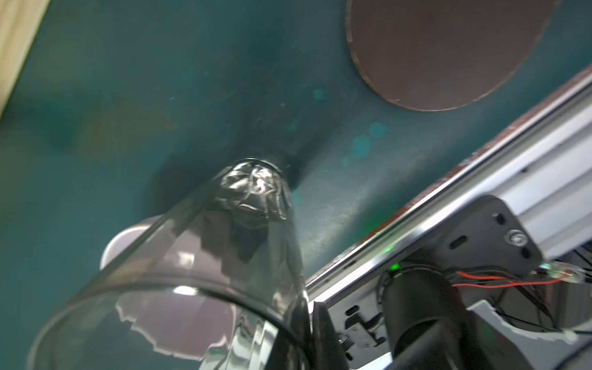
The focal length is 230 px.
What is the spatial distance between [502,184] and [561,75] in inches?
3.08

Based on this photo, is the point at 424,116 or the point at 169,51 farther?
the point at 169,51

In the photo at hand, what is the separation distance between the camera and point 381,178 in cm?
19.8

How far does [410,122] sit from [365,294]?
0.145 m

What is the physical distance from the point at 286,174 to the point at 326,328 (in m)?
0.144

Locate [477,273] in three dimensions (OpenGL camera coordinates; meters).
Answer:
(0.150, -0.069, -0.190)

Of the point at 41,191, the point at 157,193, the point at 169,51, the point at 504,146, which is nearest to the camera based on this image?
the point at 504,146

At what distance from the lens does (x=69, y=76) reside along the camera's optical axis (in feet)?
0.749

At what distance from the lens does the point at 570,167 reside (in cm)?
16.6

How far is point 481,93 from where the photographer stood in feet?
0.511

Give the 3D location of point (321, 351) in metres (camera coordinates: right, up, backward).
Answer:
(0.008, -0.046, -0.070)

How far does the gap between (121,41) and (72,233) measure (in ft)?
0.687

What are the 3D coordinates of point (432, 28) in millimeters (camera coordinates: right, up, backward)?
(89, 95, -150)

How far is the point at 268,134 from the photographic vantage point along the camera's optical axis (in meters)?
0.206

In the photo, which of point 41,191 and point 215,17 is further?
point 41,191

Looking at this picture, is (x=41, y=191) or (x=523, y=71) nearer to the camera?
(x=523, y=71)

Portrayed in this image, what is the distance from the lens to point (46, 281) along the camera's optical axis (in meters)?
0.306

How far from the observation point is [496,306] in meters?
0.200

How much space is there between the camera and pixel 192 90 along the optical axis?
20.9 cm

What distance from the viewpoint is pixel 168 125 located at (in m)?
0.221

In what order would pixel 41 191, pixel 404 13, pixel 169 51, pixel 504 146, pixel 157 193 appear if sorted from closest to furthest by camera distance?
pixel 404 13, pixel 504 146, pixel 169 51, pixel 157 193, pixel 41 191

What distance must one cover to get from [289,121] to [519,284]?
22.7 cm

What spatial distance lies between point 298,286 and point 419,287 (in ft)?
0.390
